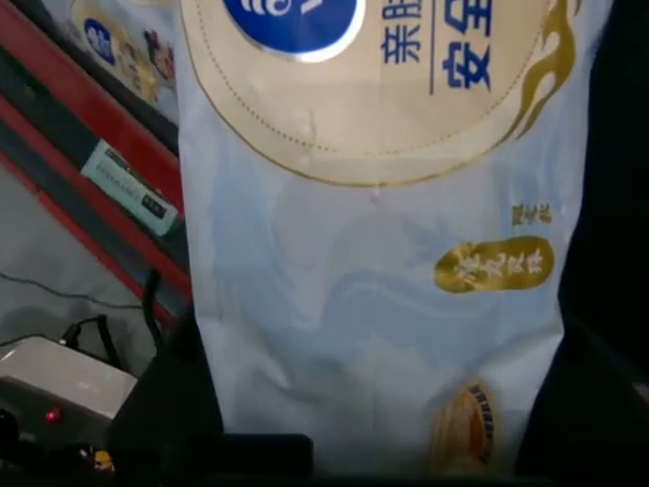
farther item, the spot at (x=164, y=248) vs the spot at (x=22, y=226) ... The spot at (x=22, y=226).
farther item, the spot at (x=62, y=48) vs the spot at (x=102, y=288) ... The spot at (x=102, y=288).
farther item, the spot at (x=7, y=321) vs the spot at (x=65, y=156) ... The spot at (x=7, y=321).
